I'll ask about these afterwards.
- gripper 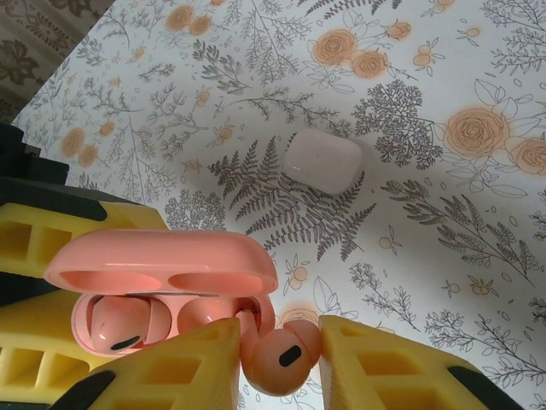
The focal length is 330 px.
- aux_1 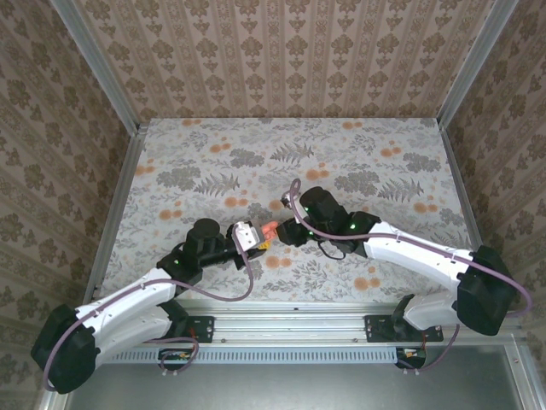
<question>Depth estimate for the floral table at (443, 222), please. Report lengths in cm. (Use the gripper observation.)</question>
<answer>23.0</answer>
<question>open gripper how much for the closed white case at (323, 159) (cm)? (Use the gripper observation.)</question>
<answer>5.7</answer>
